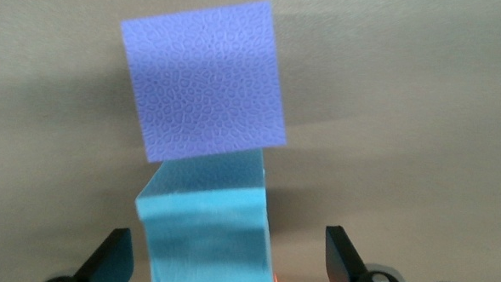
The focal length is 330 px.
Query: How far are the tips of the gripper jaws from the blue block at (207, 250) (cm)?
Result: 4.0 cm
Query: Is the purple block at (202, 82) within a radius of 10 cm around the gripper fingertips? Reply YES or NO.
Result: YES
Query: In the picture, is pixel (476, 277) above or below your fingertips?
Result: below
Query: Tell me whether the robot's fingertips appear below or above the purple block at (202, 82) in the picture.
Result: below
